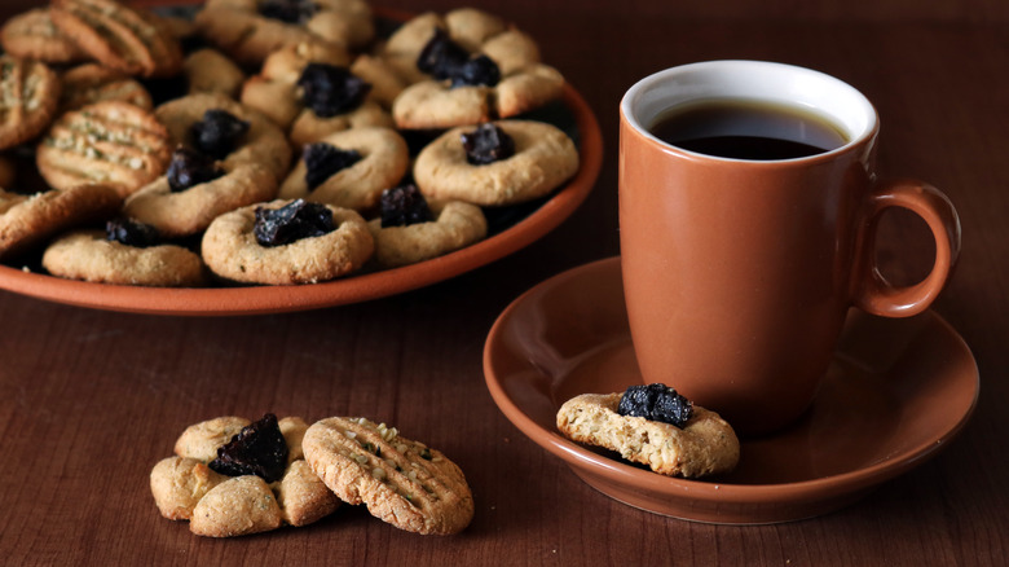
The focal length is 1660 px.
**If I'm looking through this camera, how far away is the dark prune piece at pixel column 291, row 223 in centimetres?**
Depth: 53 centimetres.

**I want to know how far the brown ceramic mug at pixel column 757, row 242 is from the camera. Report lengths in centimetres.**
That's 46 centimetres.

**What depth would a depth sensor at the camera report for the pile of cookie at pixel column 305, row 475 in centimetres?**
Somewhere near 47 centimetres.

